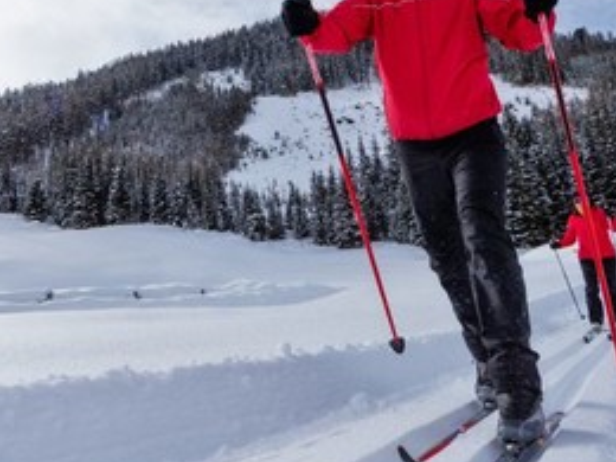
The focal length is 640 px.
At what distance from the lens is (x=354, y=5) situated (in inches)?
127

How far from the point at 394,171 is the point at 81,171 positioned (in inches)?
1172

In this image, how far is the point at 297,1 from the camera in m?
3.24

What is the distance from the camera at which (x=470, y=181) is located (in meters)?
2.83

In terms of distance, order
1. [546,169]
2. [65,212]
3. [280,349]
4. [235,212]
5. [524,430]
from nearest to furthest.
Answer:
[524,430] → [280,349] → [546,169] → [65,212] → [235,212]

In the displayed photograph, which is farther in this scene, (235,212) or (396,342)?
(235,212)

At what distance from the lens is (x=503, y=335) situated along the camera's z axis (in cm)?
267

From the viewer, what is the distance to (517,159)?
40671mm

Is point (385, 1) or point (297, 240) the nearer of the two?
point (385, 1)

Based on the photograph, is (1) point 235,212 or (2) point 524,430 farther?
(1) point 235,212

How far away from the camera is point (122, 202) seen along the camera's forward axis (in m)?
59.2

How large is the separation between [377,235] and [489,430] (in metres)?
57.1

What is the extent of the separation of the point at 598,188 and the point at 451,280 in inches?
1630

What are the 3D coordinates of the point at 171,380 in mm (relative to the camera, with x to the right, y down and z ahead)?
(-657, 704, 3124)

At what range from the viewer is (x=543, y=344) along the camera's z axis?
21.6 feet

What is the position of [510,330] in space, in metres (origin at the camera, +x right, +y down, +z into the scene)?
(0.80, 0.39, 2.67)

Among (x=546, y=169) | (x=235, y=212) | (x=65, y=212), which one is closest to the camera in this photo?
(x=546, y=169)

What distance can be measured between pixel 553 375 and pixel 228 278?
22.8 m

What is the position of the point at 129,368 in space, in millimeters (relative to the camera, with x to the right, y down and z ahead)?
(-862, 649, 3111)

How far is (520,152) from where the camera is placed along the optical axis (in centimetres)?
4283

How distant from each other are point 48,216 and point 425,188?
61681 millimetres

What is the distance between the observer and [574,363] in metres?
4.61

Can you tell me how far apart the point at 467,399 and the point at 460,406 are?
268 millimetres
